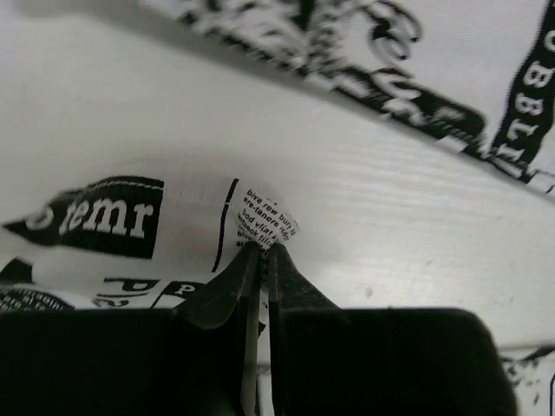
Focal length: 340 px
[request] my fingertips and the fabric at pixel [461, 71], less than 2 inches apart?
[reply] no
